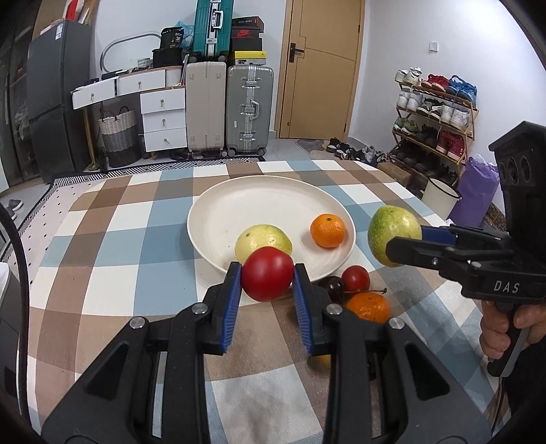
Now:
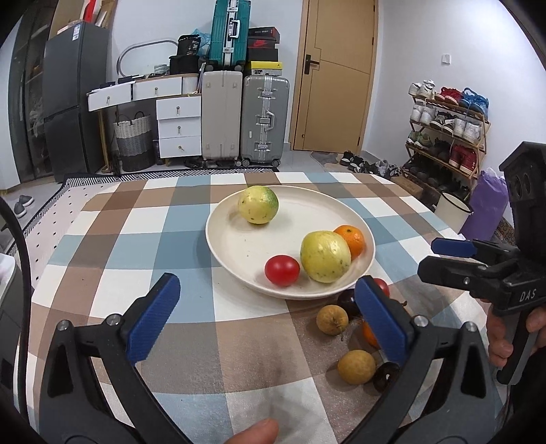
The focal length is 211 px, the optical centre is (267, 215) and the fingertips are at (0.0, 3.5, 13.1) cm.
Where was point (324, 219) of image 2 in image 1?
[305, 208]
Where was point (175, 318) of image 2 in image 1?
[161, 310]
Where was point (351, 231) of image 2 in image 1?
[331, 220]
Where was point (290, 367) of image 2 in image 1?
[271, 355]
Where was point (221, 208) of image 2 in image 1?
[202, 201]
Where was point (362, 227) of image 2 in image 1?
[342, 214]
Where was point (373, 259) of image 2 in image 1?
[353, 246]
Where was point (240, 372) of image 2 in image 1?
[224, 360]
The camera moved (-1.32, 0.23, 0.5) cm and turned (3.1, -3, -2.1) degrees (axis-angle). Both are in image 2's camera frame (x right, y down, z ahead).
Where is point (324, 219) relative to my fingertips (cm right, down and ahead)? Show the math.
In image 1: (305, 208)
Lens distortion: small
With the camera's turn undone = (305, 208) rotated by (-3.1, 3, 2.1) degrees = (317, 221)
Parallax in x = 317 - 324 = -7 px, too small to triangulate
Depth ≈ 35.5 cm
Right of the camera ≈ 9.8 cm
Down from the camera ≈ 0.8 cm
Offset = (right, down, depth) - fingertips = (9.8, 0.8, 35.5) - (0.0, 3.5, 13.1) = (9.8, -2.7, 22.4) cm
Would the fingertips close on that exact spot? no
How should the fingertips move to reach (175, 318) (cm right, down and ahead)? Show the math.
In image 1: (161, 310)
Lens distortion: too large to triangulate
Depth ≈ 18.8 cm
Right of the camera ≈ -9.7 cm
Down from the camera ≈ 10.9 cm
Offset = (right, down, depth) - fingertips = (-9.7, 10.9, 18.8) - (0.0, 3.5, 13.1) = (-9.7, 7.4, 5.7) cm
Would the fingertips close on that exact spot? no
